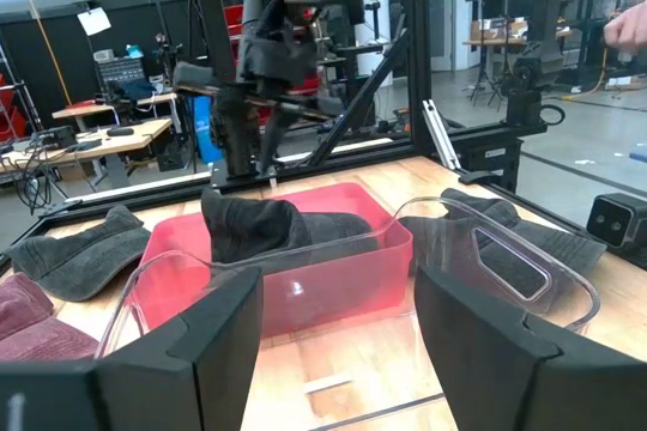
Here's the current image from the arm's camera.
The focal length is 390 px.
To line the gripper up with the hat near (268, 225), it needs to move five centimetres to the left.
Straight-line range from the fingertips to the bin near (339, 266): twenty-five centimetres.
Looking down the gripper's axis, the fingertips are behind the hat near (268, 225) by twenty-six centimetres.
